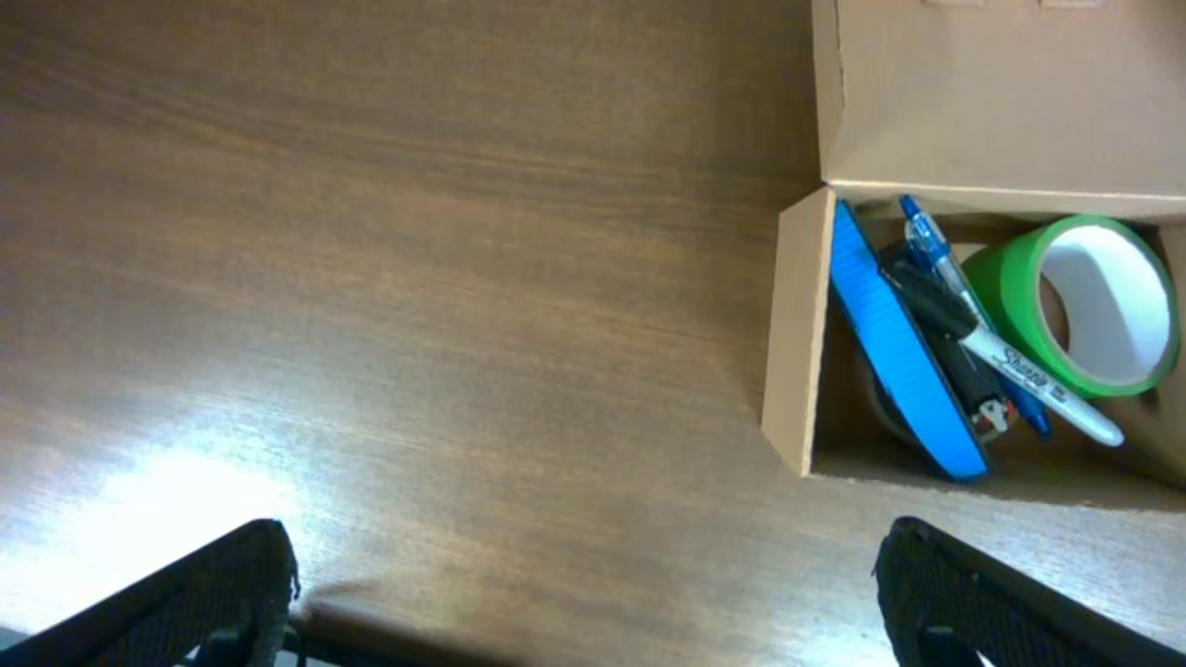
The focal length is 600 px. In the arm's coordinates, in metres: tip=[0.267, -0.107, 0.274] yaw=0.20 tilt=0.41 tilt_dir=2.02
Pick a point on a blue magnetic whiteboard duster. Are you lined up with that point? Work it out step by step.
Blue magnetic whiteboard duster: pixel (903, 364)
Going straight down, the gripper lands at: (641, 363)
Offset right in the image ≈ 0.127 m
Offset up in the image ≈ 0.011 m
Image right, in the arm's axes = (cos(yaw), sin(yaw)) = (cos(0.20), sin(0.20)) = (0.980, 0.199)
Image up, in the arm's axes = (-sin(yaw), cos(yaw)) = (-0.199, 0.980)
Move = offset right * image right + offset up * image up = 0.127 * (0.980, 0.199) + 0.011 * (-0.199, 0.980) = (0.122, 0.036) m
New position = tip + move = (0.267, -0.107) + (0.122, 0.036) = (0.389, -0.071) m
Distance to move = sqrt(0.122^2 + 0.036^2) = 0.127 m
Lined up (within 0.02 m)? 0.127 >= 0.02, so no
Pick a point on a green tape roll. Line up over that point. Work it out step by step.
Green tape roll: pixel (1085, 251)
Going straight down, the gripper lands at: (641, 363)
Offset right in the image ≈ 0.231 m
Offset up in the image ≈ 0.068 m
Image right, in the arm's axes = (cos(yaw), sin(yaw)) = (cos(0.20), sin(0.20)) = (0.980, 0.199)
Image up, in the arm's axes = (-sin(yaw), cos(yaw)) = (-0.199, 0.980)
Move = offset right * image right + offset up * image up = 0.231 * (0.980, 0.199) + 0.068 * (-0.199, 0.980) = (0.213, 0.113) m
New position = tip + move = (0.267, -0.107) + (0.213, 0.113) = (0.480, 0.006) m
Distance to move = sqrt(0.213^2 + 0.113^2) = 0.241 m
Lined up before moving (within 0.02 m)? 0.241 >= 0.02, so no
